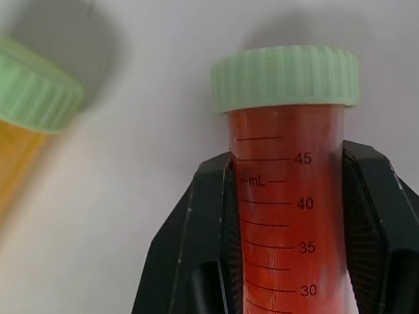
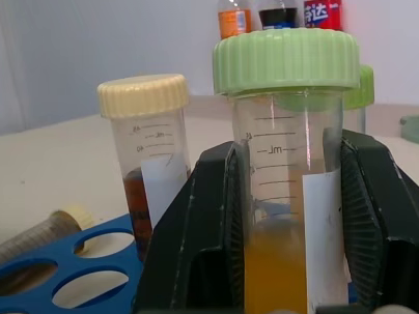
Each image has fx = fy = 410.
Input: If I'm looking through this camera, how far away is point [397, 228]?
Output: around 63 millimeters
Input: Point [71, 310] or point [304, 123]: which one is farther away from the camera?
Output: point [71, 310]
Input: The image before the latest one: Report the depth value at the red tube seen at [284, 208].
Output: around 87 millimeters
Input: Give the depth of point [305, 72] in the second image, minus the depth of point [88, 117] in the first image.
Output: -34 millimeters
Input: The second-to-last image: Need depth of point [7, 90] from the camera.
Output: around 95 millimeters
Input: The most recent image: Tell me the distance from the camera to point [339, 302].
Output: around 89 millimeters
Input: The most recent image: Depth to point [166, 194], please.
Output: around 170 millimeters
